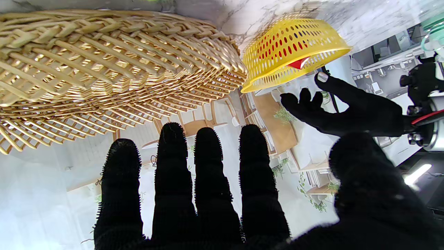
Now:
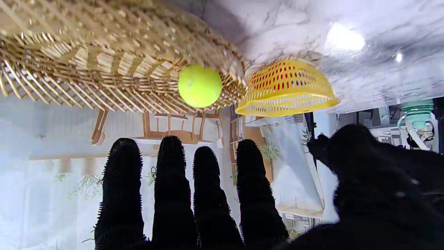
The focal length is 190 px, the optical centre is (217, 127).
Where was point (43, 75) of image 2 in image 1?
[46, 119]
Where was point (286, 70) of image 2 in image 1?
[284, 33]
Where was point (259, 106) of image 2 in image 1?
[265, 78]
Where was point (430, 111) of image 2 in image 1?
out of view
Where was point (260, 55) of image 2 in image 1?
[251, 25]
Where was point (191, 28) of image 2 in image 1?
[166, 31]
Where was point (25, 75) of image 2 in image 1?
[30, 125]
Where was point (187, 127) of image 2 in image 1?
[198, 116]
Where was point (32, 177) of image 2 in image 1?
[76, 205]
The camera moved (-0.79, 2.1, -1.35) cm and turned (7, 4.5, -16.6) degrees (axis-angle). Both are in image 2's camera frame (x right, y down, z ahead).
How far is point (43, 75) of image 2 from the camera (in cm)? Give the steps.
Same point in image 1: (46, 119)
Lens distortion: small
Corrected for the turn = (46, 119) rotated by (-7, -4.5, 16.6) degrees = (27, 88)
Parallax in x = 27 - 43 = -16 px
Pixels from centre = 27 - 217 = -190 px
Depth = (focal length · move right - pixels from centre · move ahead) / parallax = (190 · (-0.79) - (-190) · (-1.35)) / (-16) = (-150.1 - 256.5) / (-16) = -406.6 / (-16) = 25.4 cm
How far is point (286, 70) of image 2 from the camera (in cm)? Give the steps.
Same point in image 1: (284, 33)
Lens distortion: small
Corrected for the turn = (284, 33) rotated by (-7, -4.5, 16.6) degrees = (284, 81)
Parallax in y = 81 - 70 = 11 px
Pixels from centre = 81 - 127 = -46 px
Depth = (focal length · move down - pixels from centre · move ahead) / parallax = (190 · 2.1 - (-46) · (-1.35)) / 11 = (399 - 62.1) / 11 = 336.9 / 11 = 30.6 cm
